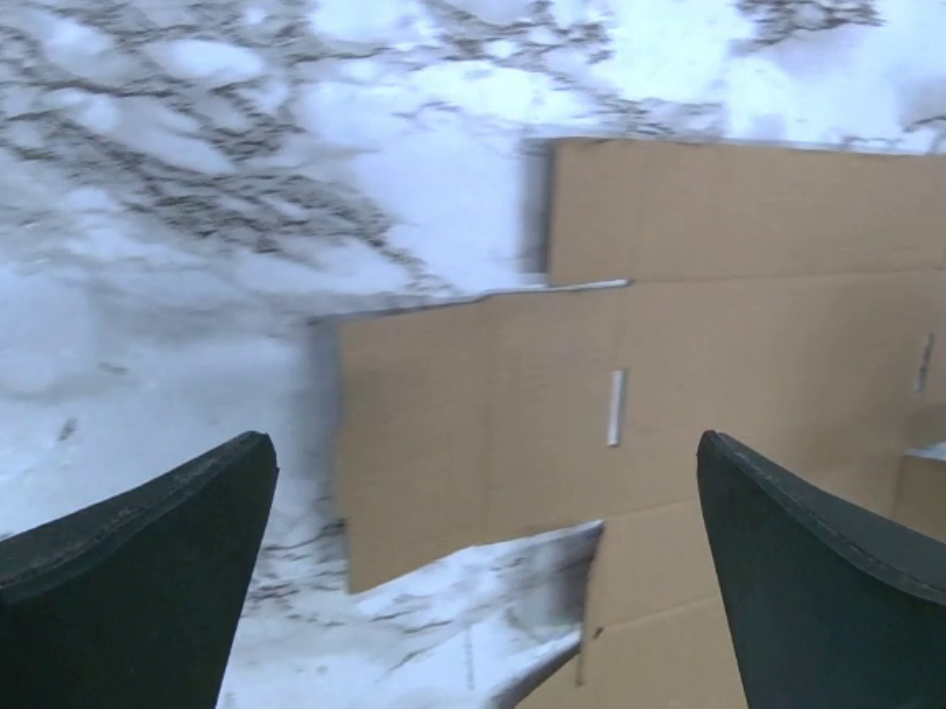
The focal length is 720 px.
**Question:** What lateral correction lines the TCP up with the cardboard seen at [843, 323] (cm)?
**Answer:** 14.7 right

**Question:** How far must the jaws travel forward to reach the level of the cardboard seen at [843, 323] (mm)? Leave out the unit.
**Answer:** 124

